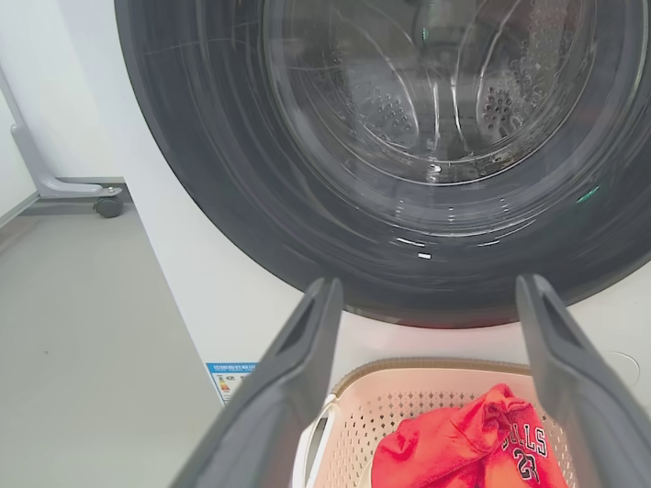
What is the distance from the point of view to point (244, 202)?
15.40 inches

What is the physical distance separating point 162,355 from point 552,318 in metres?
0.760

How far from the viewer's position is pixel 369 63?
37.6 centimetres

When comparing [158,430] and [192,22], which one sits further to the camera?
[158,430]

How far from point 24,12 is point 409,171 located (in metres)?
0.905

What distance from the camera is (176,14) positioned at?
0.327 meters

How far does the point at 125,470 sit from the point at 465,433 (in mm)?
436

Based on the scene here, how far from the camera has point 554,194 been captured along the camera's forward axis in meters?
0.360

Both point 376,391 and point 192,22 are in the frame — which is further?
point 376,391

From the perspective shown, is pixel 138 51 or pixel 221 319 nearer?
pixel 138 51

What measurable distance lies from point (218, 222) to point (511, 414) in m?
0.318

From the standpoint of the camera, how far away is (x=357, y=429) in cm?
49.4

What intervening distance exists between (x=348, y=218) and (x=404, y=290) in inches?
3.18

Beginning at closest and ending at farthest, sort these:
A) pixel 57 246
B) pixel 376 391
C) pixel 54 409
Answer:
1. pixel 376 391
2. pixel 54 409
3. pixel 57 246

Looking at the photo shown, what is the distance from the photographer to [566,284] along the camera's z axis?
35.7 centimetres

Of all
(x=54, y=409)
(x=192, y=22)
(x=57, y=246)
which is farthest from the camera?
(x=57, y=246)

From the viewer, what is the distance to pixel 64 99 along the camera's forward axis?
103.4 cm

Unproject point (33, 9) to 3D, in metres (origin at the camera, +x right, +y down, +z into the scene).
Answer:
(-0.533, -0.435, 0.936)

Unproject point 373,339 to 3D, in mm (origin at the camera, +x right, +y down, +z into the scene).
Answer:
(53, 103, 481)

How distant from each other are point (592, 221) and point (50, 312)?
0.906 m

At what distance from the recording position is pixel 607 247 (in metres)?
0.336

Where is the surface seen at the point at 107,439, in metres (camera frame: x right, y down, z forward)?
(-0.275, 0.255, 0.646)

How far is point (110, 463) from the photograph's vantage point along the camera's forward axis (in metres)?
0.614
